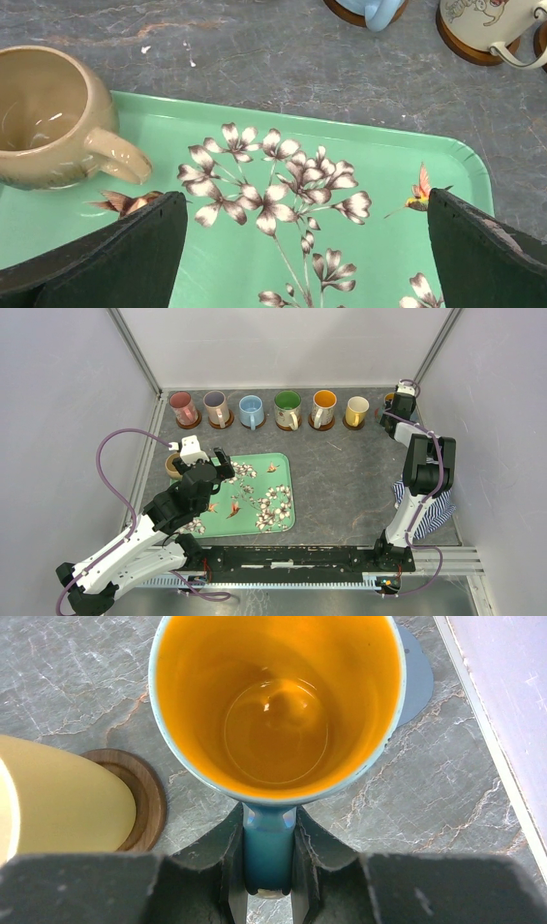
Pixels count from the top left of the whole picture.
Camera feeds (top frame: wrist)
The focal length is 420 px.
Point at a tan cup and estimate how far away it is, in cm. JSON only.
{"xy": [40, 118], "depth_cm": 34.4}
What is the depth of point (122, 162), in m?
0.296
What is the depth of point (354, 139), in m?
0.420
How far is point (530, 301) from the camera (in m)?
0.080
